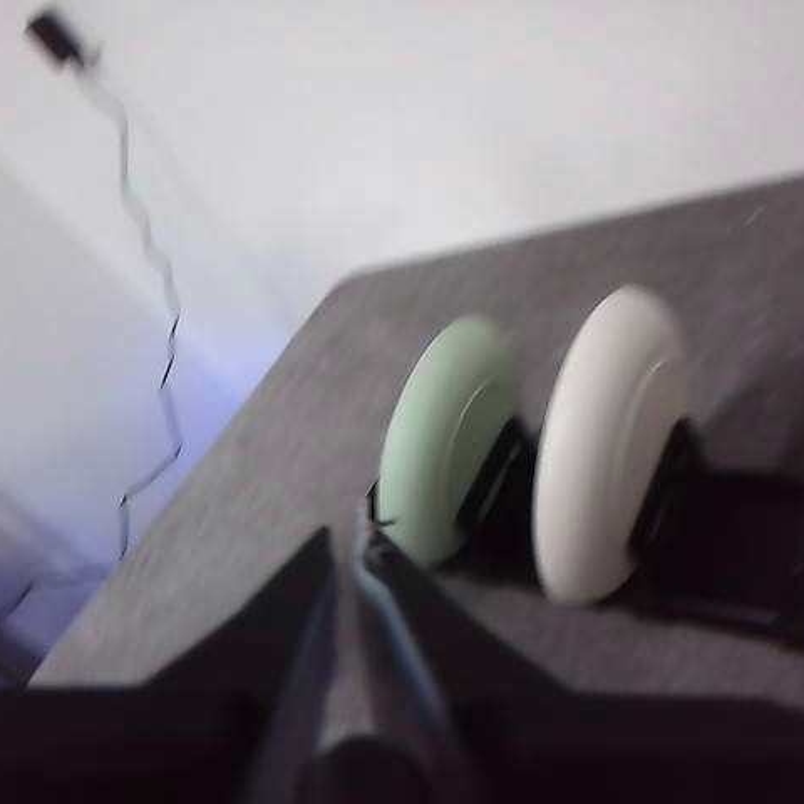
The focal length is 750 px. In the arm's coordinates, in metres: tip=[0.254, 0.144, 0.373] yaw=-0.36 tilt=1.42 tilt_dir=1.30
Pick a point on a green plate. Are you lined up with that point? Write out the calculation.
Green plate: at (448, 441)
Going straight down, the gripper lands: below the image
Offset right in the image: about -0.042 m
Offset up in the image: about 0.316 m
Image right, in the arm's axes = (cos(yaw), sin(yaw)) = (cos(-0.36), sin(-0.36)) = (0.936, -0.352)
Image up, in the arm's axes = (-sin(yaw), cos(yaw)) = (0.352, 0.936)
Move = offset right * image right + offset up * image up = -0.042 * (0.936, -0.352) + 0.316 * (0.352, 0.936) = (0.072, 0.311) m
New position = tip + move = (0.254, 0.144) + (0.072, 0.311) = (0.326, 0.455) m
Distance to move = sqrt(0.072^2 + 0.311^2) = 0.319 m
Lined up (within 0.02 m)? 0.319 >= 0.02, so no
